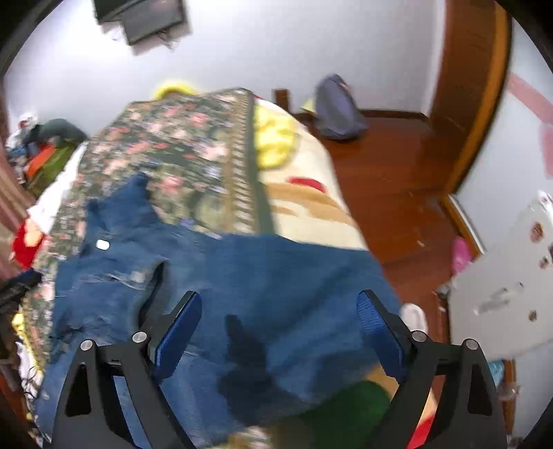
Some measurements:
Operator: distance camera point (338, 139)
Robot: 1298 mm
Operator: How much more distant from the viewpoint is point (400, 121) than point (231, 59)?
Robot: 449 mm
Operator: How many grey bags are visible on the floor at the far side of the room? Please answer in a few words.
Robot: One grey bag
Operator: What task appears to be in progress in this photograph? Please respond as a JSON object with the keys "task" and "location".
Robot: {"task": "handling or folding a blue garment", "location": "on a bed"}
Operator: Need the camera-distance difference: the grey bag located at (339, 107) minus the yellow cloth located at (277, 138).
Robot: 770 mm
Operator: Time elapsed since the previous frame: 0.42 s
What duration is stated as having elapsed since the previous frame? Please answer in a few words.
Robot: 0.42 s
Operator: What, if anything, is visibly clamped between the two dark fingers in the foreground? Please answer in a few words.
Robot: Nothing; the fingers are open
